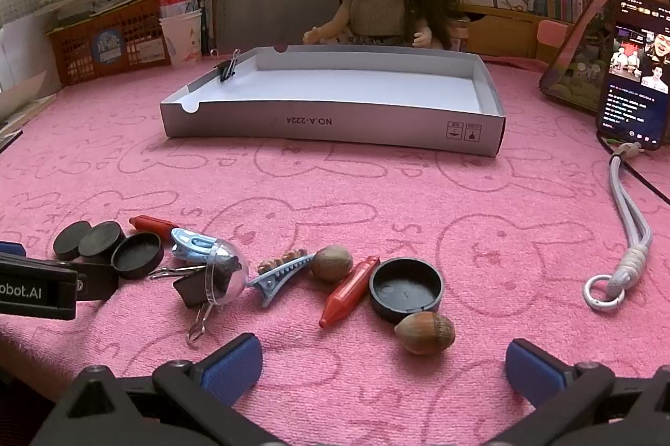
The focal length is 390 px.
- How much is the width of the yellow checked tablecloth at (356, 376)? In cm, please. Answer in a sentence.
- I'd need a view that shows the yellow checked tablecloth, and this one doesn't.
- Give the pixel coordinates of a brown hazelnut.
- (426, 332)
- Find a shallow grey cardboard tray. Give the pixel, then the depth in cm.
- (335, 124), 29.0 cm
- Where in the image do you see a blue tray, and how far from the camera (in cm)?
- No blue tray in view, so I can't say.
